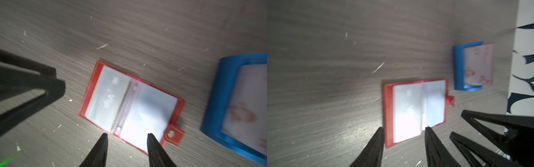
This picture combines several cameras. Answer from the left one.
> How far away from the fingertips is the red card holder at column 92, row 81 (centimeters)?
11.7 centimeters
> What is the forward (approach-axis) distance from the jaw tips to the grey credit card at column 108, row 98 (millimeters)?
78 millimeters
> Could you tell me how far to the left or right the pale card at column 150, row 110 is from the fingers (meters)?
Right: 0.038 meters
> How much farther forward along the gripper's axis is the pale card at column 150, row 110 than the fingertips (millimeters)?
57 millimeters
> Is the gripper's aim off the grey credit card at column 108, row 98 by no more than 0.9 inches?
No
